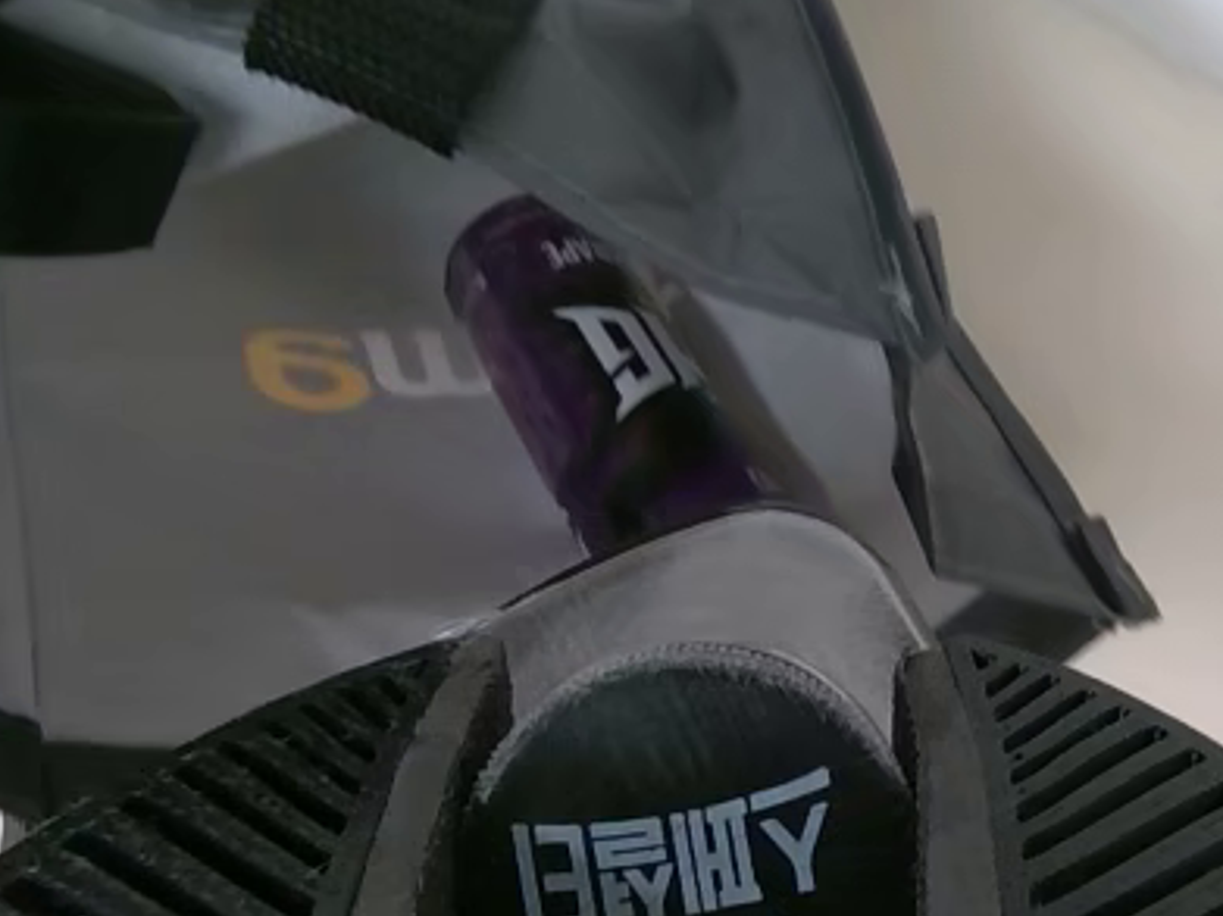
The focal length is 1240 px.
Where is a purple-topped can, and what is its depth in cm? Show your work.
Pixel: (620, 426)
Endpoints: (513, 423), (671, 327)
Size in pixels = √((671 − 513)² + (423 − 327)²) = 185 px
Actual size ≈ 5.3 cm
Depth = focal length × actual size ÷ size in pixels = 1240 × 5.3 ÷ 185 = 35.5 cm
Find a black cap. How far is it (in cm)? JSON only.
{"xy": [689, 839], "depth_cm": 9.8}
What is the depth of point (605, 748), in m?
0.098
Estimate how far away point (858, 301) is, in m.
0.188
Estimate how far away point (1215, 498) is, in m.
0.392
